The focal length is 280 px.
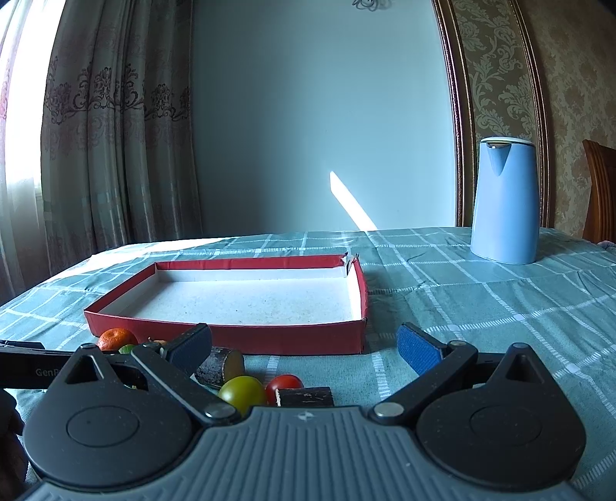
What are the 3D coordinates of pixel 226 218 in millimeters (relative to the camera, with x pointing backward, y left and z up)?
(-1407, 391, 193)

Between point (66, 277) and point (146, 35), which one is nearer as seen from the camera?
point (66, 277)

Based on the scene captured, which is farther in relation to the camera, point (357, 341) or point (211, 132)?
point (211, 132)

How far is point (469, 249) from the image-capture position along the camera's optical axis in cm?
53.7

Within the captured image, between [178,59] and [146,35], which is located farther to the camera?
[178,59]

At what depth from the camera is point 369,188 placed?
45.50 inches

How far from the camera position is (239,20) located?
1.10 metres

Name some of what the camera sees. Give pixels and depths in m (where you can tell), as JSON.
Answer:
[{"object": "light blue kettle", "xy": [503, 200], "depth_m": 0.423}, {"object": "wooden chair", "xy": [601, 193]}, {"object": "yellow-green tomato", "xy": [241, 393], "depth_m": 0.168}, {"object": "red tomato", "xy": [284, 385]}]

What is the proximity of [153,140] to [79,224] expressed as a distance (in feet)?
1.80

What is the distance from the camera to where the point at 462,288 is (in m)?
0.35

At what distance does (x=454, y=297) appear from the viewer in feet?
1.09

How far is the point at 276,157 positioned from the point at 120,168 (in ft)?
2.26

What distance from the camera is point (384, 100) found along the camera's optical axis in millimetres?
1035

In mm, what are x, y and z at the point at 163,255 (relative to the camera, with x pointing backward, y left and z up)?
(-607, 322, 3)

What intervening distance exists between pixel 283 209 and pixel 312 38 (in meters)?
0.84

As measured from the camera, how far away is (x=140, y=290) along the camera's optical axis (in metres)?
0.39

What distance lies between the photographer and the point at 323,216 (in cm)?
125.5

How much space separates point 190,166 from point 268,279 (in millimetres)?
1179
